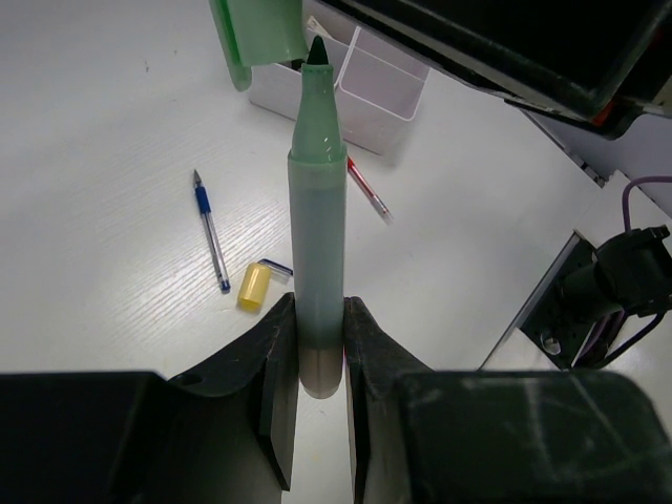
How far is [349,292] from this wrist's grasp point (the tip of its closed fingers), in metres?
0.28

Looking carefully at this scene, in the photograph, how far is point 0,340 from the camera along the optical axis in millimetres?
318

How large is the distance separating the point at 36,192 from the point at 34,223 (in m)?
0.03

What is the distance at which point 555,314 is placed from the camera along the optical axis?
0.51 m

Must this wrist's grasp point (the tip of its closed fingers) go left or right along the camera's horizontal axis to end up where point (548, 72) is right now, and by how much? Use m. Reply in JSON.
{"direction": "right", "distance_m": 0.041}

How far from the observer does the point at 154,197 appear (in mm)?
406

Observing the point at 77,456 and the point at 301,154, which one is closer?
the point at 77,456

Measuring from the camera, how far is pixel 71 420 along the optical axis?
0.03 m

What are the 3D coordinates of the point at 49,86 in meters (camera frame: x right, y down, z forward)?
(-0.296, -0.176, 0.417)

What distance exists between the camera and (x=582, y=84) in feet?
0.23

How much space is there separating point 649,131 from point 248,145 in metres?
0.59

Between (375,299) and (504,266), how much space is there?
19.1 cm

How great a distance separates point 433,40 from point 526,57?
0.052 feet

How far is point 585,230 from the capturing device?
593 millimetres

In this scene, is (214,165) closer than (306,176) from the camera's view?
No

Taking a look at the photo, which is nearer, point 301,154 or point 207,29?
point 301,154

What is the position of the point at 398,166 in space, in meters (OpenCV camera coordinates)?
(0.077, -0.118, 0.528)

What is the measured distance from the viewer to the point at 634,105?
7.8 centimetres

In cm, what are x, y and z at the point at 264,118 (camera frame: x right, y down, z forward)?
(-8.9, -16.7, 49.0)

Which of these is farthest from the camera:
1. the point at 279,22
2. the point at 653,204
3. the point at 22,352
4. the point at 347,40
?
the point at 653,204

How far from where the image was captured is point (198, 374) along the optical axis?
0.253ft

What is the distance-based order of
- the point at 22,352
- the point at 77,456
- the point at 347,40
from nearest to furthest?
1. the point at 77,456
2. the point at 22,352
3. the point at 347,40

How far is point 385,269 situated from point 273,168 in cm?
17.0

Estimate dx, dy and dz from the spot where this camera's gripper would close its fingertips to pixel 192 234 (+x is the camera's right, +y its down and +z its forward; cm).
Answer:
(-13.8, -3.9, 25.4)

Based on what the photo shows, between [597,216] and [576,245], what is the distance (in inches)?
3.29

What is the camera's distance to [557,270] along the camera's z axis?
1.769 ft

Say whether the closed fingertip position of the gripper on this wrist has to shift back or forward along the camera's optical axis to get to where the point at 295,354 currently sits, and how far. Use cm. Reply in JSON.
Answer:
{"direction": "back", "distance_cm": 6.0}
